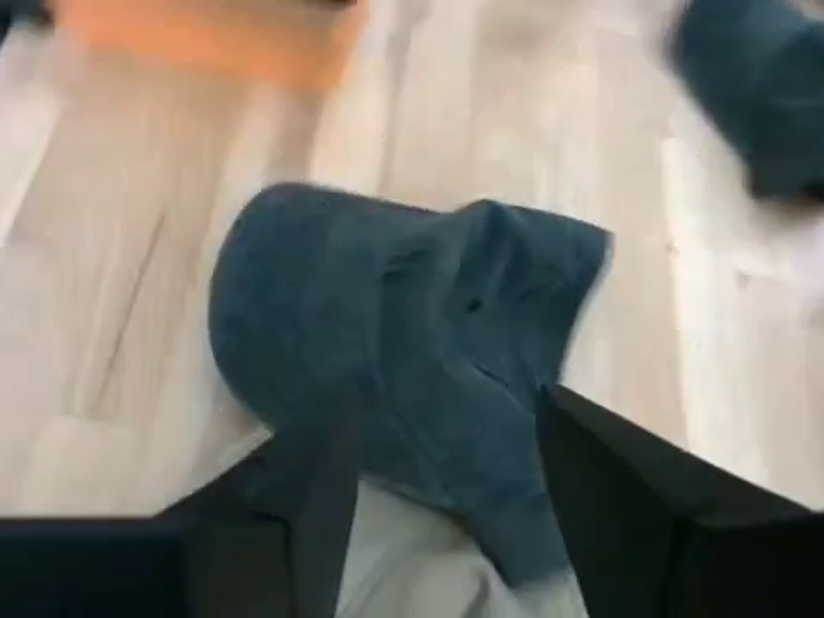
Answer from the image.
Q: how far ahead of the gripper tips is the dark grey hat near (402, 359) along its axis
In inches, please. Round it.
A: 5 in.
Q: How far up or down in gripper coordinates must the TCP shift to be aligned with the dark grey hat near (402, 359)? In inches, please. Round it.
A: 2 in down.
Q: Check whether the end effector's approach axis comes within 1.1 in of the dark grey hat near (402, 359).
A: Nope.
